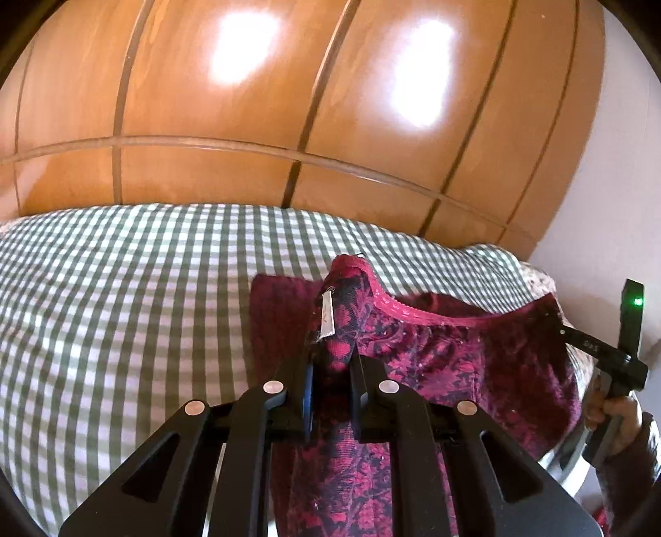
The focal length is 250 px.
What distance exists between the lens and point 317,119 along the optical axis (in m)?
0.430

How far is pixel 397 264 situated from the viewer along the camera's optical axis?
51.0 centimetres

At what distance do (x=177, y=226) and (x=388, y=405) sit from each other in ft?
1.416

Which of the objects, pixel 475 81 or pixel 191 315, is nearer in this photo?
pixel 191 315

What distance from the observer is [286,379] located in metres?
0.080

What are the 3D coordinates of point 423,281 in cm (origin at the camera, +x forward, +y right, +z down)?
(49.3, 19.1, 1.5)

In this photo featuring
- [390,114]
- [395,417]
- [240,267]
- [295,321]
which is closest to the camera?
[395,417]

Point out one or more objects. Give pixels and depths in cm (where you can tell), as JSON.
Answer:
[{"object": "small dark red garment", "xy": [446, 364]}, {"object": "glossy wooden wardrobe", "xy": [289, 103], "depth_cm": 39.8}, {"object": "white label", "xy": [327, 314], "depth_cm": 10.3}]

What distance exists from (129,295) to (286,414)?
0.300 m

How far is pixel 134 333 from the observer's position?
0.217 metres

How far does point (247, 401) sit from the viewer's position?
67 millimetres

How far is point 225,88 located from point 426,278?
54.4 cm

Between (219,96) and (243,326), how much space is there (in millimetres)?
400

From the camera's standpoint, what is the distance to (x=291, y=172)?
491mm

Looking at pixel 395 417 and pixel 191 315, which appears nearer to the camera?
pixel 395 417

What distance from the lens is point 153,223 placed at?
0.362 meters

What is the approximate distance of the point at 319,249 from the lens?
45.4cm

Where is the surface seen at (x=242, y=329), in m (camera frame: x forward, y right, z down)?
(0.279, -0.100, 0.064)
